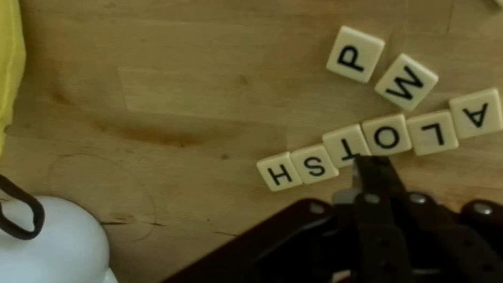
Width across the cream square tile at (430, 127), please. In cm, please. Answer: I'd say 1.8 centimetres.
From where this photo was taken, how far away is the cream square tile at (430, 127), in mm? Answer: It's roughly 172 millimetres from the lens.
